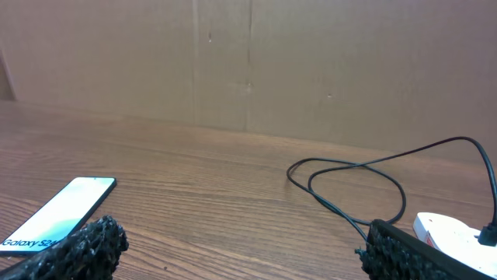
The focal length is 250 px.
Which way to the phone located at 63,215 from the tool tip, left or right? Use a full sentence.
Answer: Aligning the TCP with the phone located at 63,215 requires a shift to the left.
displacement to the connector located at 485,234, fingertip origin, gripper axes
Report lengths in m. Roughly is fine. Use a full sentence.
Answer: The arm brings its fingertips to the connector located at 485,234 by translating the gripper 0.26m right, 0.14m down and 0.13m forward.
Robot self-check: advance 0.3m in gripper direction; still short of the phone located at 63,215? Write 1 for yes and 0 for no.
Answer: 0
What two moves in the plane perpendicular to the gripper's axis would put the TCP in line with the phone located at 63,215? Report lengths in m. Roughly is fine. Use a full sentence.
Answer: To center the phone located at 63,215 on the tool axis, the gripper moves 0.26m left and 0.17m down.
